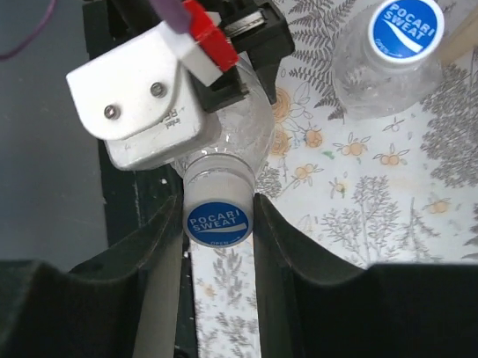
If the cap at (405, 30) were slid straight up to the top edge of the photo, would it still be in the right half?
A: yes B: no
A
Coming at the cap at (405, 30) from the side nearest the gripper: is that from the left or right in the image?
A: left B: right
A
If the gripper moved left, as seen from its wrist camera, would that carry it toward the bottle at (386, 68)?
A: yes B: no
B
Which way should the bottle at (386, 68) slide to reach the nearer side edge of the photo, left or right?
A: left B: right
B
